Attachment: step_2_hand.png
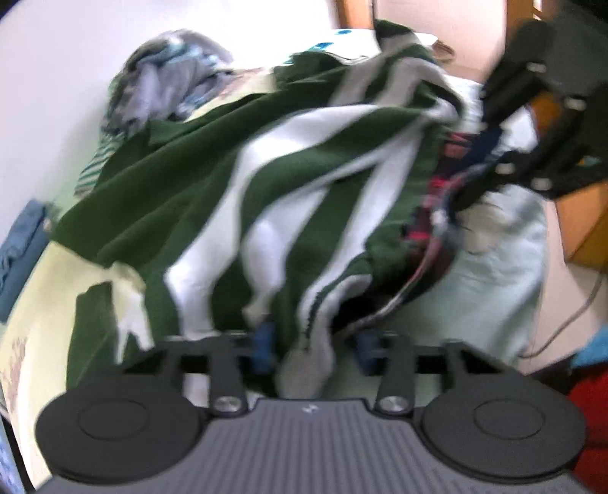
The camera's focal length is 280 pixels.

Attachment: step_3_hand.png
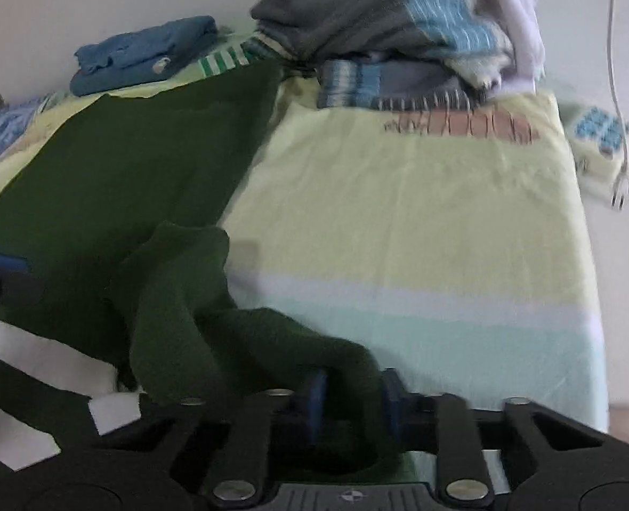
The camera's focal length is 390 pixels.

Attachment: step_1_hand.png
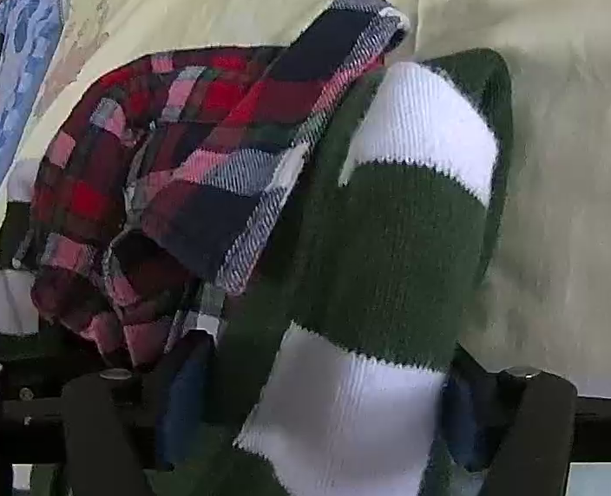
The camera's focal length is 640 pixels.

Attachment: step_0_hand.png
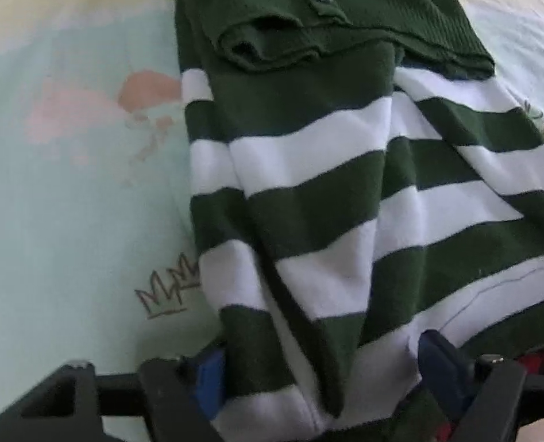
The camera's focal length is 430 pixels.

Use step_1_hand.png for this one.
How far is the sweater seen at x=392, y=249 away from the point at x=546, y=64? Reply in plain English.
Straight line: 98mm.
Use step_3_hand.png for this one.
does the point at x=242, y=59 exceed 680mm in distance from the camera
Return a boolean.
False
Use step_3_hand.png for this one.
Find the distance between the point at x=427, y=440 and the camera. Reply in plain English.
The camera is 84mm from the point at x=427, y=440.
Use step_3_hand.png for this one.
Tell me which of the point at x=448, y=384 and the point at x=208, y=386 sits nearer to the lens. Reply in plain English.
The point at x=208, y=386 is closest.
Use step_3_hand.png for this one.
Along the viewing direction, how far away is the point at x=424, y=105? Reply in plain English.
Approximately 329mm.
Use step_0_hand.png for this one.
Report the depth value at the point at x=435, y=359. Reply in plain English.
119mm, roughly.
